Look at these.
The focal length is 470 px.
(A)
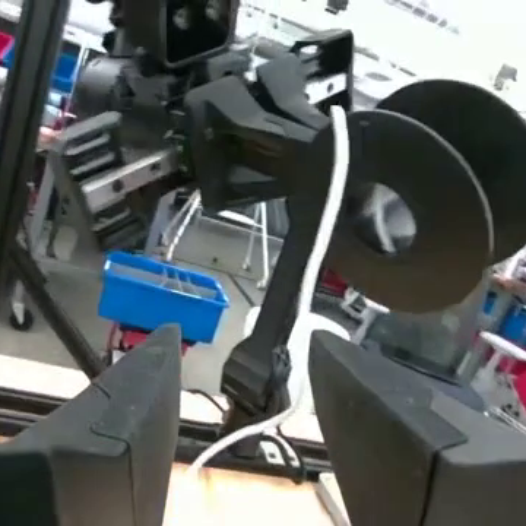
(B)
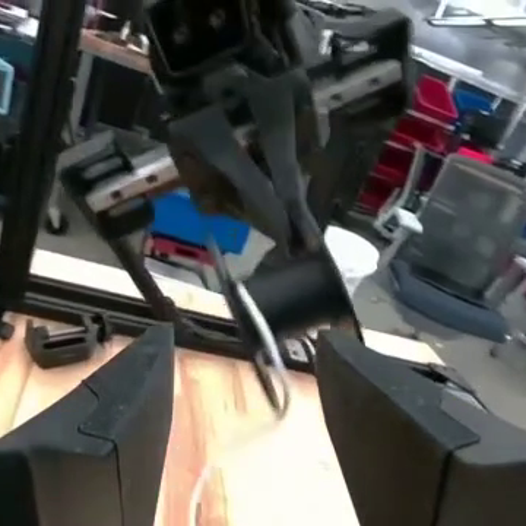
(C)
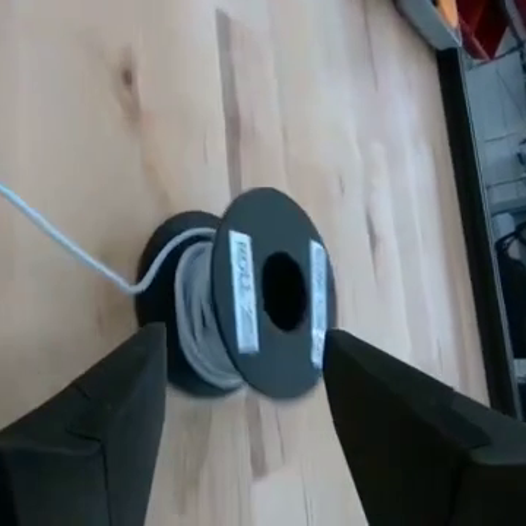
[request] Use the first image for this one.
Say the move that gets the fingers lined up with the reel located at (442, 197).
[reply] 2.2 inches to the right / 1.1 inches up.
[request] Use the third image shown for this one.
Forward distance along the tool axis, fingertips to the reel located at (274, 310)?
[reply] About 1.7 inches.
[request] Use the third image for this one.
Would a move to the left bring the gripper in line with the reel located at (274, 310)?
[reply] No.
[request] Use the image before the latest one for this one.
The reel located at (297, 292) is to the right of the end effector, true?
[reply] Yes.
